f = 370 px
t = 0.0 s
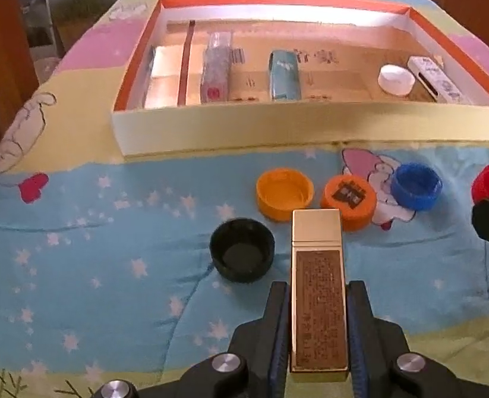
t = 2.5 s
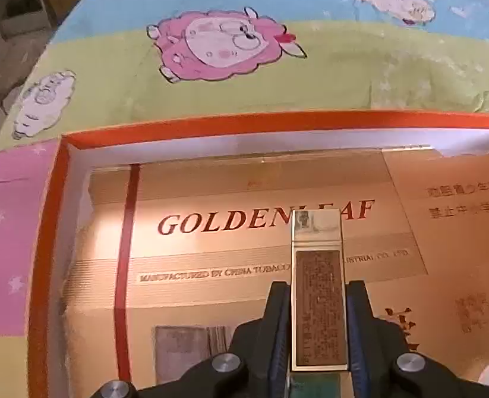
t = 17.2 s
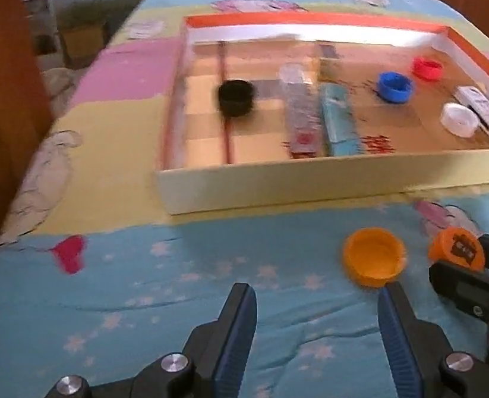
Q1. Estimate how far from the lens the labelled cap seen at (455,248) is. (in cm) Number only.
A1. 15.9

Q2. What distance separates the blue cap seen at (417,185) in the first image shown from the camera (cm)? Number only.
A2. 20.1

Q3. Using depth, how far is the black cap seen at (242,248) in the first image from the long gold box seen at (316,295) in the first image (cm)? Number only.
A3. 6.6

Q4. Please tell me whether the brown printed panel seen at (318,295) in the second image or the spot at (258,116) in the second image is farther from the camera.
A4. spot at (258,116) in the second image

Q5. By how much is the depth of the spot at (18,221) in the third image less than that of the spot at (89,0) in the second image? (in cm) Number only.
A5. 14.3

